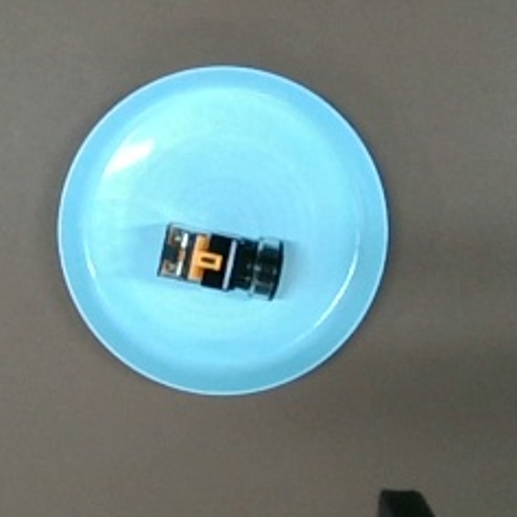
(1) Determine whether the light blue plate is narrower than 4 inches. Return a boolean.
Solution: false
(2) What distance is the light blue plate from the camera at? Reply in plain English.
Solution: It's roughly 19.3 inches from the lens.
